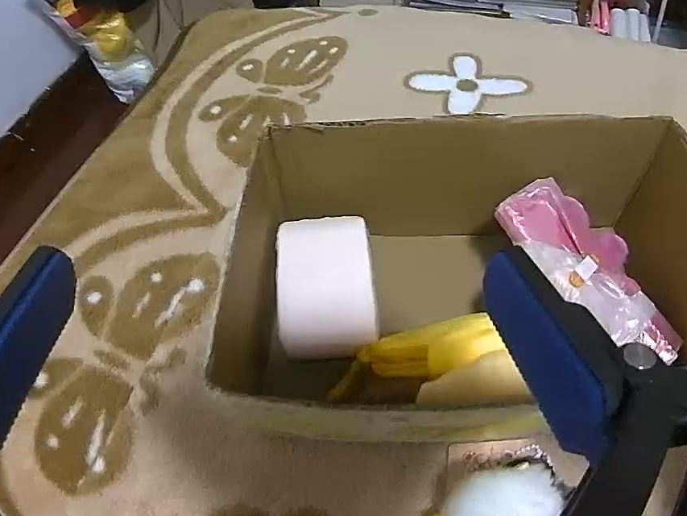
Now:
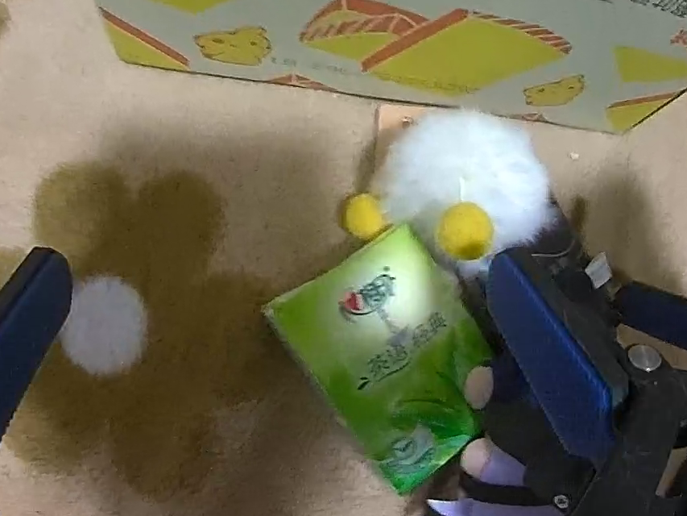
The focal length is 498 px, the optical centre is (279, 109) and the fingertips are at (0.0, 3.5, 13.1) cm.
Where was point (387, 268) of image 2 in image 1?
out of view
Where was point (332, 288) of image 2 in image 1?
out of view
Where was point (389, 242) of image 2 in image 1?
out of view
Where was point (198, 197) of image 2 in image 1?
out of view
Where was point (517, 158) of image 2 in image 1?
[535, 498]
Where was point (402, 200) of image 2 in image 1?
out of view
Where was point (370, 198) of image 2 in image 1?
out of view
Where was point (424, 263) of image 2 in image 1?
out of view
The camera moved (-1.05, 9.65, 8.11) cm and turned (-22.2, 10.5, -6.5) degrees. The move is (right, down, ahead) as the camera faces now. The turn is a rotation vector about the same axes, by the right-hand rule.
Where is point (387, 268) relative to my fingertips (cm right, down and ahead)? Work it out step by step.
Match in image 1: out of view, so can't triangulate
Depth by eye ~ 14.3 cm
Right of the camera ~ 3.3 cm
Down from the camera ~ 4.8 cm
Offset = (right, down, depth) - fingertips = (3.3, 4.8, 14.3) - (0.0, 3.5, 13.1) = (3.3, 1.3, 1.2) cm
Between the fingers? maybe
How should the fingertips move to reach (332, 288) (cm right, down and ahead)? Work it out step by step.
Match in image 1: out of view, so can't triangulate
Depth by eye ~ 14.0 cm
Right of the camera ~ 1.6 cm
Down from the camera ~ 5.3 cm
Offset = (right, down, depth) - fingertips = (1.6, 5.3, 14.0) - (0.0, 3.5, 13.1) = (1.6, 1.8, 0.9) cm
Between the fingers? no
